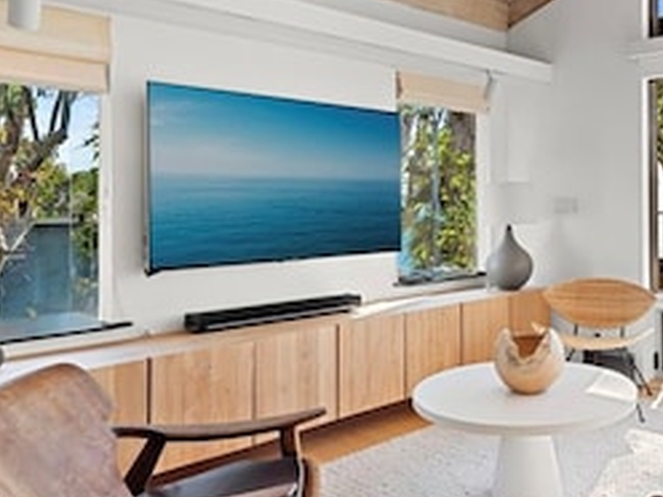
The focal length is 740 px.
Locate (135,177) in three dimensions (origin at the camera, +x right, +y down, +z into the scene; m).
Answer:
(-0.86, -0.34, 3.80)

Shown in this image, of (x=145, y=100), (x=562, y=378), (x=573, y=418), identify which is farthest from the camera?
(x=145, y=100)

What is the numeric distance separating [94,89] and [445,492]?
234 cm

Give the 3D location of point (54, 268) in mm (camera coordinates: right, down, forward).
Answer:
(-1171, 76, 3752)

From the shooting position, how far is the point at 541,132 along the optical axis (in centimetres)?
529

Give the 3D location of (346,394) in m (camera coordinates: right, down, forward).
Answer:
(0.12, 0.75, 4.00)

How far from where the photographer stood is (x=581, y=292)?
449 centimetres

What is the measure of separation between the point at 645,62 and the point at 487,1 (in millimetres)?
1277

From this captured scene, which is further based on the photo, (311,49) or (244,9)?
(311,49)

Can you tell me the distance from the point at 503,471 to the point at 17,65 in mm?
2592

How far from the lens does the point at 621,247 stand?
15.7 feet

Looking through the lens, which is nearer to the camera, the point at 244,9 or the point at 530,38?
the point at 244,9

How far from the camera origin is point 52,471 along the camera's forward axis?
242 cm

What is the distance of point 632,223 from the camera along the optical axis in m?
4.72

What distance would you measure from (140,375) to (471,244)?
8.89 ft

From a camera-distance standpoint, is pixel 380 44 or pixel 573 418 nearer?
pixel 573 418

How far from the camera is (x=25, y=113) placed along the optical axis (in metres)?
3.63

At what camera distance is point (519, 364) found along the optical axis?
9.61 feet

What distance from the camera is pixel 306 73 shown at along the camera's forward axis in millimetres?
4373

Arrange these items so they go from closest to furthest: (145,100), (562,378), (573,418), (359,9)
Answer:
(573,418), (562,378), (145,100), (359,9)

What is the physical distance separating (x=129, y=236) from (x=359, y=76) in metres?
1.67

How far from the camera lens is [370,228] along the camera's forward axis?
4.57 meters

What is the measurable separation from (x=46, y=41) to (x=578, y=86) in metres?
3.29
